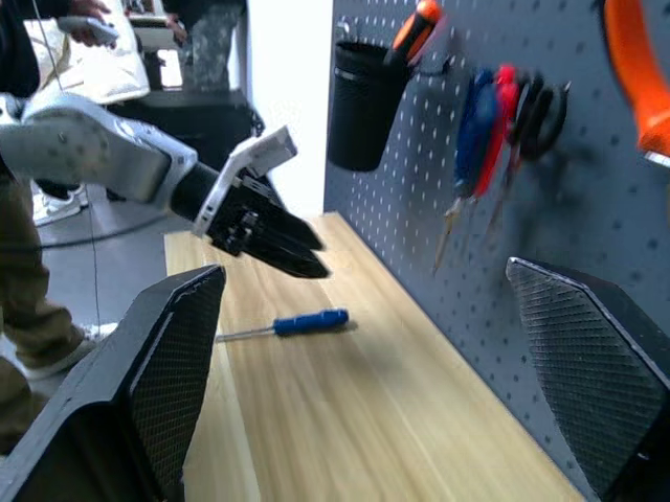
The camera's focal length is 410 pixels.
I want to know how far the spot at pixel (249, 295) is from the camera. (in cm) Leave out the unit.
53
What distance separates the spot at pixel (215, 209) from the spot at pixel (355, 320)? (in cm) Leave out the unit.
23
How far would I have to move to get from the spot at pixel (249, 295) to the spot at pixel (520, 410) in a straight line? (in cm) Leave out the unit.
33
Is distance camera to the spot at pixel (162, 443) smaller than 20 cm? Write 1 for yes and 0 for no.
1
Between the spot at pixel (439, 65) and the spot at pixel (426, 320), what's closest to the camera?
spot at pixel (439, 65)
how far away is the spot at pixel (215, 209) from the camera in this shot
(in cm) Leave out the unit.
34
